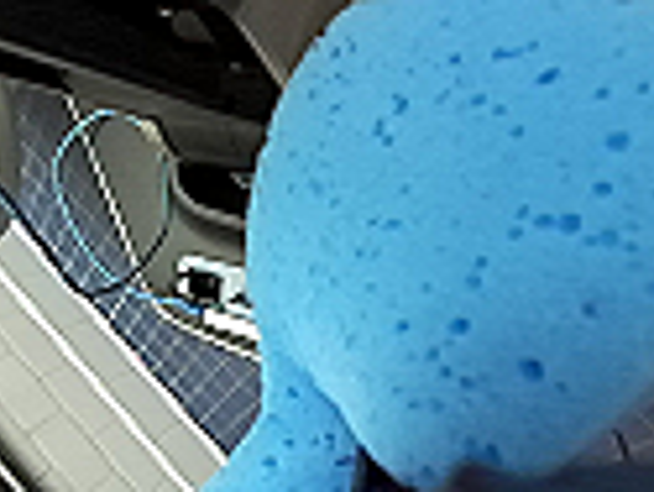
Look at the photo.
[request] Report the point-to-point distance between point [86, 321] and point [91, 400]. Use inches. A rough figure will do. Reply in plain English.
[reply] The real-world distance between point [86, 321] and point [91, 400] is approximately 7 inches.
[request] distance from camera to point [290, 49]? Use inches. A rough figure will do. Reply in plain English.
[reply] Point [290, 49] sits 9 inches from the camera.
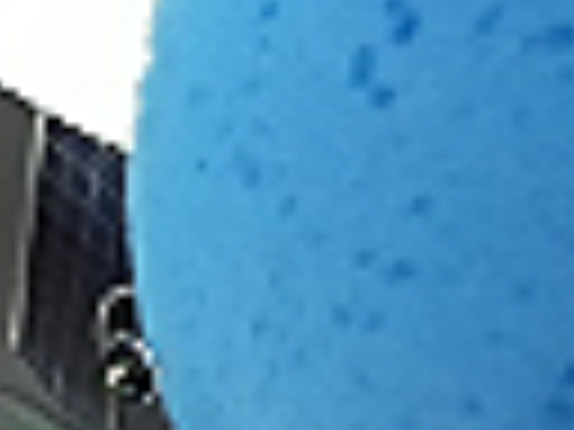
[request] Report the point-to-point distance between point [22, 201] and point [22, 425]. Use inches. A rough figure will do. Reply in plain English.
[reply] The real-world distance between point [22, 201] and point [22, 425] is approximately 15 inches.
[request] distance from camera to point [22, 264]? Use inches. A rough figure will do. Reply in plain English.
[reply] Point [22, 264] sits 48 inches from the camera.
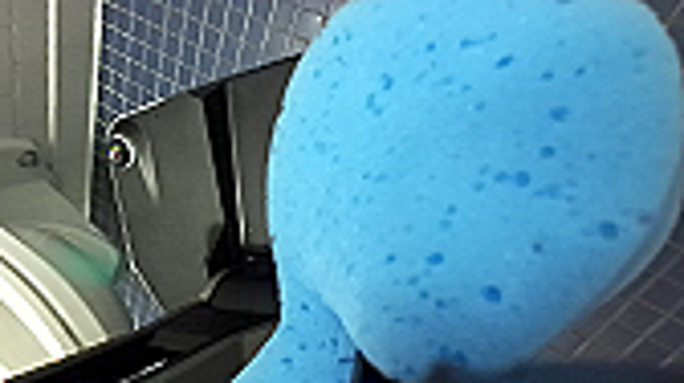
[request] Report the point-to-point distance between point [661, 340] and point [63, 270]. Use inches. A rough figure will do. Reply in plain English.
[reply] The real-world distance between point [661, 340] and point [63, 270] is approximately 35 inches.
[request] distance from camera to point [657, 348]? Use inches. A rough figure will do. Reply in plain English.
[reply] Point [657, 348] sits 19 inches from the camera.
